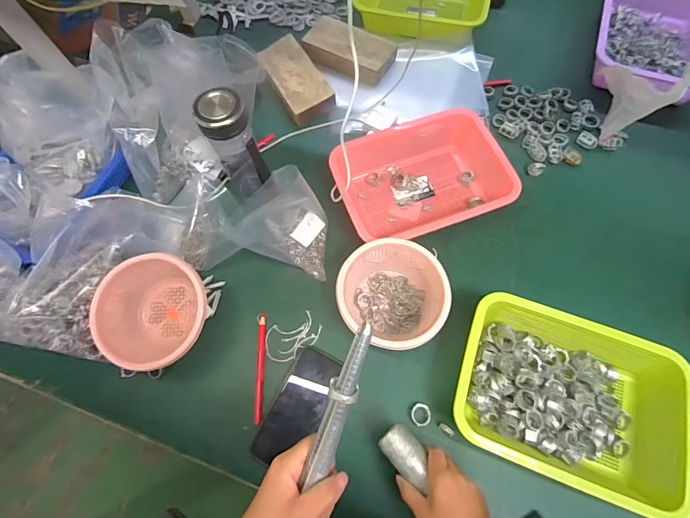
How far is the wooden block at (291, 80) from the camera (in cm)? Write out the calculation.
Edge pixels: (272, 43), (320, 116)
Real size across the view ≈ 17.4 cm
Size in the image = √((320 - 272)² + (116 - 43)²) = 87 px
Focal length ≈ 380 px
Distance = focal length · real size / size in the image = 380 · 17.4 / 87 = 76.0 cm
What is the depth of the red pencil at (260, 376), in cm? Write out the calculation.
Edge pixels: (263, 313), (257, 425)
Real size across the view ≈ 16.2 cm
Size in the image = √((263 - 257)² + (425 - 313)²) = 112 px
Distance = focal length · real size / size in the image = 380 · 16.2 / 112 = 55.0 cm
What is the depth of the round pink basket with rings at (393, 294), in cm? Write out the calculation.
Edge pixels: (335, 294), (452, 294)
Real size across the view ≈ 16.9 cm
Size in the image = 452 - 335 = 117 px
Distance = focal length · real size / size in the image = 380 · 16.9 / 117 = 54.9 cm
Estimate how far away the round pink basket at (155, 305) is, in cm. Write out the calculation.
Edge pixels: (147, 253), (147, 372)
Real size across the view ≈ 16.9 cm
Size in the image = 372 - 253 = 119 px
Distance = focal length · real size / size in the image = 380 · 16.9 / 119 = 54.0 cm
